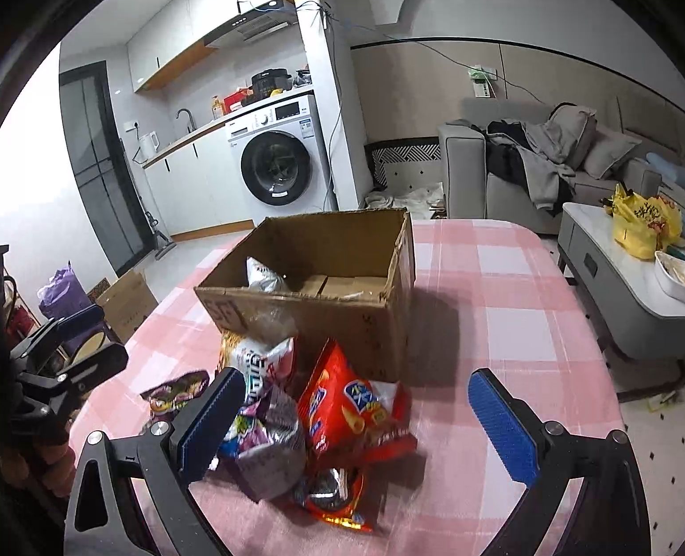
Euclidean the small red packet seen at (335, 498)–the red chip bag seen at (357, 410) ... 8 centimeters
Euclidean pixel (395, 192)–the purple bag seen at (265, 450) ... 246 centimeters
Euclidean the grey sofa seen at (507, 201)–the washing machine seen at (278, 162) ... 165 centimeters
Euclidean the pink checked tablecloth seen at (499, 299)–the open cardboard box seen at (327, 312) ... 27 centimeters
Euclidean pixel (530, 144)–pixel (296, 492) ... 206 centimeters
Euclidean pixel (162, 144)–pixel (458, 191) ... 331 centimeters
